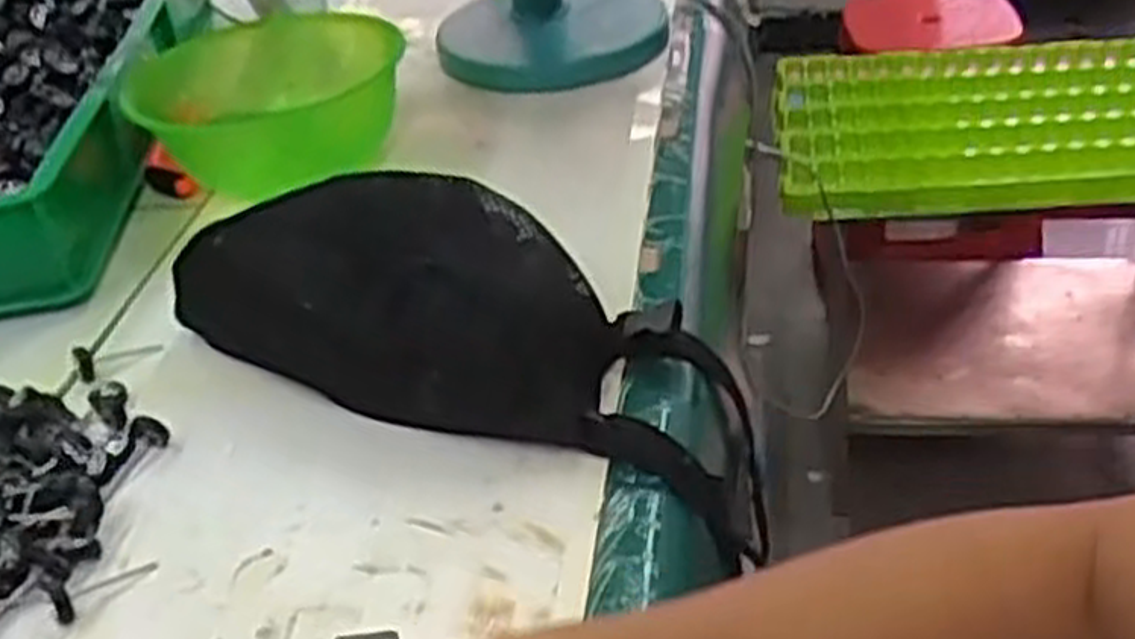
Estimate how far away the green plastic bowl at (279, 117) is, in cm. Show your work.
Opposite edges: (129, 120), (403, 33)
Real size ≈ 21.6 cm
Size in the image = sqrt((403 - 129)^2 + (120 - 33)^2) = 287 px
Focal length ≈ 1170 px
Depth = focal length * real size / size in the image = 1170 * 21.6 / 287 = 88.1 cm
